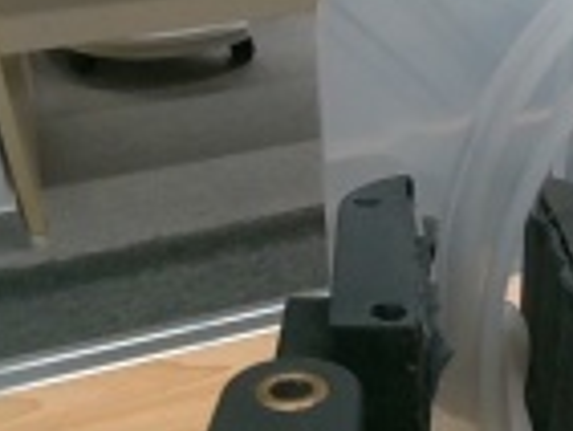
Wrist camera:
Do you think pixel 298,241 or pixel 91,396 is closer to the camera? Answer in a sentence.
That's pixel 91,396.

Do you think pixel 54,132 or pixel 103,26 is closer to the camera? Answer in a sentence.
That's pixel 103,26.

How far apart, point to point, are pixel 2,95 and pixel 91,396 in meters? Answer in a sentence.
The distance is about 1.00 m.

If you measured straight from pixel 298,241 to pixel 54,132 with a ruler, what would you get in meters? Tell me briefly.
Roughly 0.58 m in a straight line.

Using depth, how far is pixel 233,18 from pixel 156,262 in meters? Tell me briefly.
About 0.40 m, straight-line.

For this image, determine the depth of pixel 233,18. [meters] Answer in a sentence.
It's roughly 1.36 m from the lens.

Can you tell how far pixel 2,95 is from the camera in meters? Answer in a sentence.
That's 1.33 m.

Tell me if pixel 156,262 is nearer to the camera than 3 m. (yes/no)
yes

